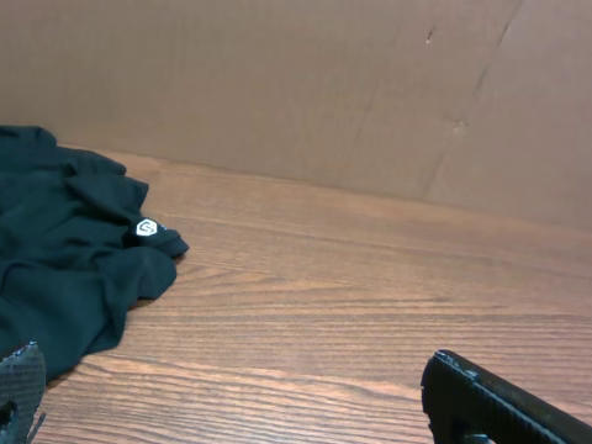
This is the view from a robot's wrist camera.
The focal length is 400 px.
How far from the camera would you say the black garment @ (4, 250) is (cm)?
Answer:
32.0 centimeters
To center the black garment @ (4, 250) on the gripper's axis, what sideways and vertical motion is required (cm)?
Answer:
Left: 18.7 centimeters, down: 8.9 centimeters
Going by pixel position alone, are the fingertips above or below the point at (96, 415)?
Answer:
Above
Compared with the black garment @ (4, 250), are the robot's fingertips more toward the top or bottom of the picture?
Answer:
Bottom
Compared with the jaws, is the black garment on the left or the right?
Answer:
Left
